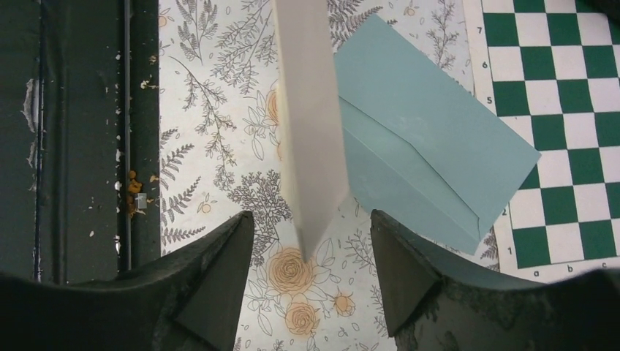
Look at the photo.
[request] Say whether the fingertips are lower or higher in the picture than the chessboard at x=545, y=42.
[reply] In the picture, the fingertips appear lower than the chessboard at x=545, y=42.
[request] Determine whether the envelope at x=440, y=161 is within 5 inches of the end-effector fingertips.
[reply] no
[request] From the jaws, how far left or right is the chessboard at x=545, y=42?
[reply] Something like 24.6 centimeters to the right.
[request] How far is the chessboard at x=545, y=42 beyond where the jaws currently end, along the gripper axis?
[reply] About 24.1 centimeters.
